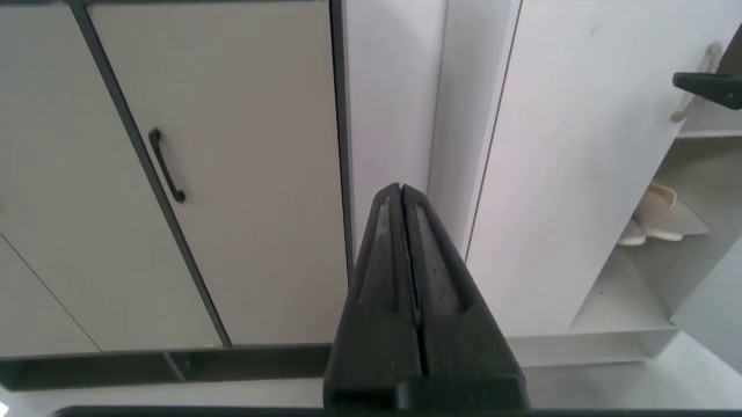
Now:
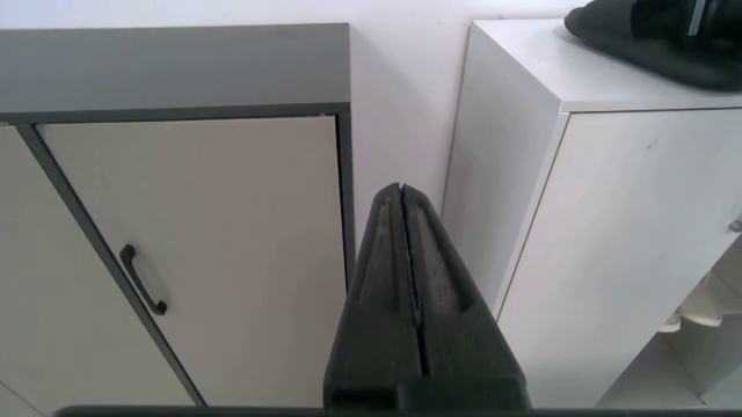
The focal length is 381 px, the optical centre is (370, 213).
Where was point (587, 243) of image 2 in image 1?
[545, 119]
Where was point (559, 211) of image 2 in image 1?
[519, 84]
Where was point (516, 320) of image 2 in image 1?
[490, 202]
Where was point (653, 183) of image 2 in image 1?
[596, 58]
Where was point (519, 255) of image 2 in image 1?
[489, 131]
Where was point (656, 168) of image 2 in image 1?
[598, 43]
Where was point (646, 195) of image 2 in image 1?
[591, 69]
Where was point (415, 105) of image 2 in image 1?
[405, 36]
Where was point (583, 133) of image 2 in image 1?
[535, 9]
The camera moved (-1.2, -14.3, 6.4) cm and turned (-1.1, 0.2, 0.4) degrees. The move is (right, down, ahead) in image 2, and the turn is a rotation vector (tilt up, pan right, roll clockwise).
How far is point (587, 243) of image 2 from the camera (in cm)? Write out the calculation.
Match in image 1: (545, 119)
Lens distortion: small
With the camera's turn undone = (545, 119) rotated by (1.1, -0.2, -0.4) degrees = (544, 110)
Shift in y = 110 - 243 = -133 px
Pixels from centre = 110 - 213 = -103 px
Depth = (focal length · move down - pixels from centre · move ahead) / shift = (381 · (-14.3) - (-103) · 6.4) / (-133) = (-5448.3 - (-659.2)) / (-133) = -4789.1 / (-133) = 36.0 cm
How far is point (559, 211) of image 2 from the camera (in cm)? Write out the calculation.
Match in image 1: (519, 84)
Lens distortion: small
With the camera's turn undone = (519, 84) rotated by (1.1, -0.2, -0.4) degrees = (518, 75)
Shift in y = 75 - 211 = -136 px
Pixels from centre = 75 - 213 = -138 px
Depth = (focal length · move down - pixels from centre · move ahead) / shift = (381 · (-14.3) - (-138) · 6.4) / (-136) = (-5448.3 - (-883.2)) / (-136) = -4565.1 / (-136) = 33.6 cm
